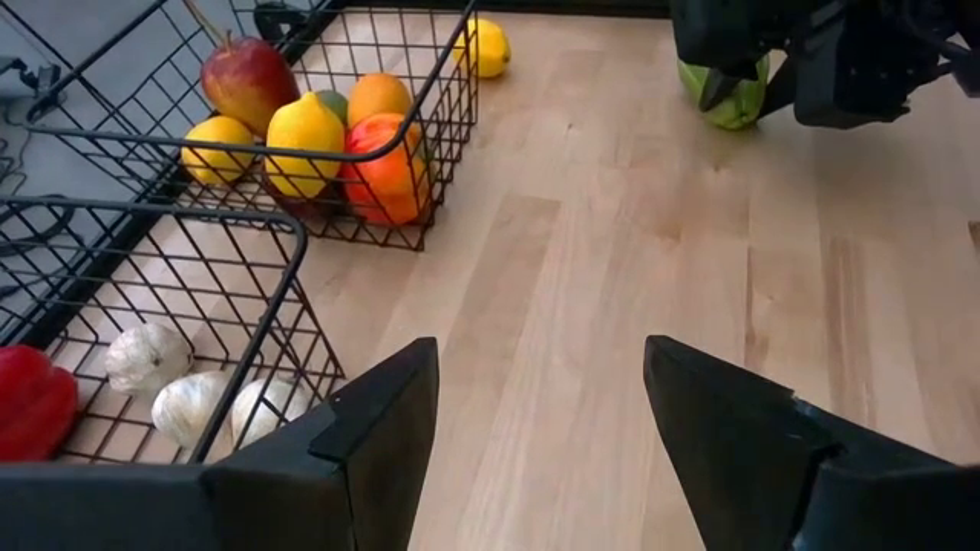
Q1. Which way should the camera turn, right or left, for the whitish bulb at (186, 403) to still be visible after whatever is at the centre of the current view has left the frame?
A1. left

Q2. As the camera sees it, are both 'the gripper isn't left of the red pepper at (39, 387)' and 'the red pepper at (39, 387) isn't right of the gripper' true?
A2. yes

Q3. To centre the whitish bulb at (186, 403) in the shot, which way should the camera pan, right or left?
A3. left

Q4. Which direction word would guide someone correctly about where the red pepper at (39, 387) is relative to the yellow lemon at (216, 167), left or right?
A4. left

